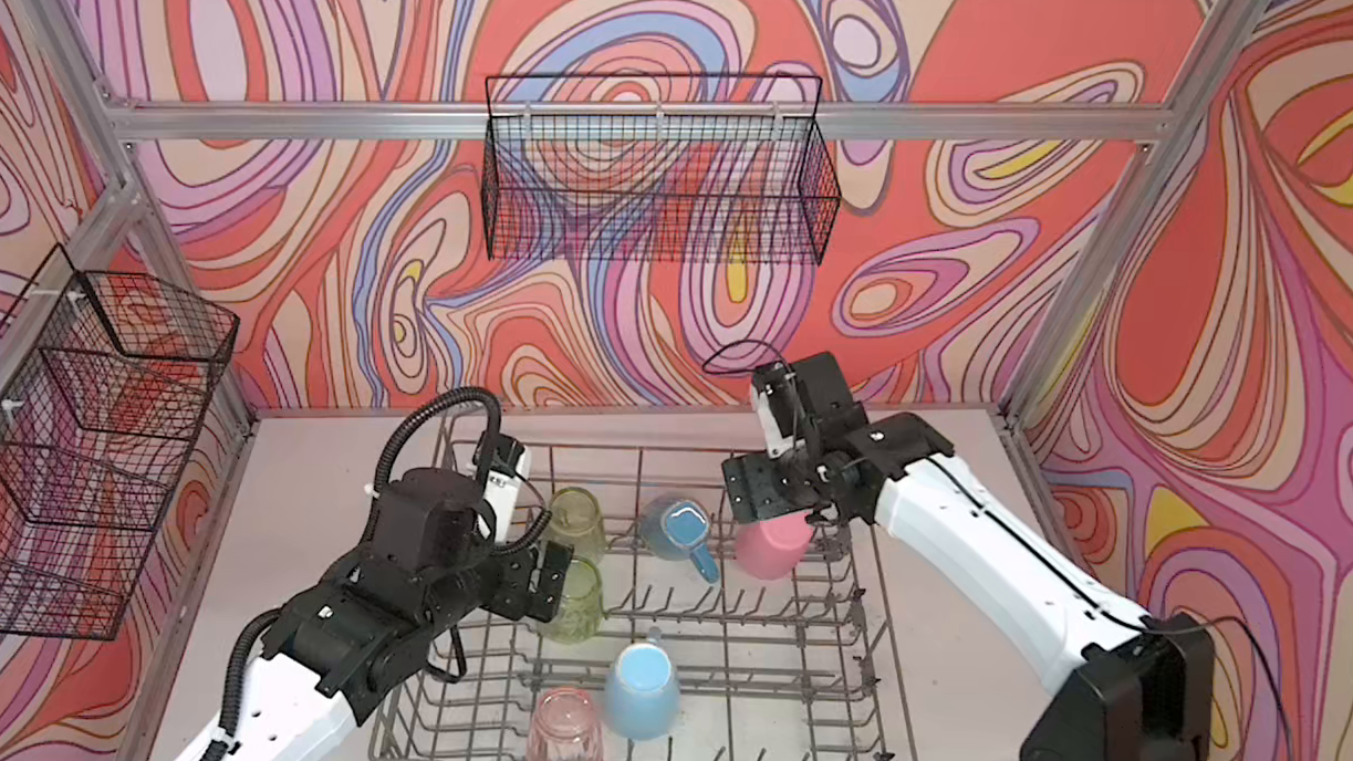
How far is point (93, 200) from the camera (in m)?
0.917
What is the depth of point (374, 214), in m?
1.037
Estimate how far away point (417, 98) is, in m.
0.931
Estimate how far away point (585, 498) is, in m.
0.964
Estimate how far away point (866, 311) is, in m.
1.158
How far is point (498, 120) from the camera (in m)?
0.902
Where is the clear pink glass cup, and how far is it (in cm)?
(565, 735), 78.4 cm
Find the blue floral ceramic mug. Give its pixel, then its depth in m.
(672, 528), 0.898 m
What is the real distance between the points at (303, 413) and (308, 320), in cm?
17.8
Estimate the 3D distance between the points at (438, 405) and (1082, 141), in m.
0.908
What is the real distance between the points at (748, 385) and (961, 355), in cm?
32.4
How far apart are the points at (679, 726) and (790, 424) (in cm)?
40.0
